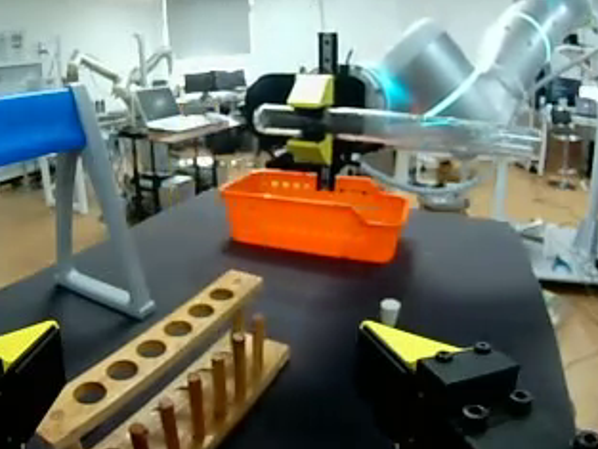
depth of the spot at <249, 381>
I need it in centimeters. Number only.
34

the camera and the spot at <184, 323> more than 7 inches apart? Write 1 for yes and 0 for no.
1

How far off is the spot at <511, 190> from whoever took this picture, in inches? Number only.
145

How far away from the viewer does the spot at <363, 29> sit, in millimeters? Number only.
4833

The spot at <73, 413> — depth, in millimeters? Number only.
194

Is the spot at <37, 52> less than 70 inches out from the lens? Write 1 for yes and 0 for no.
0

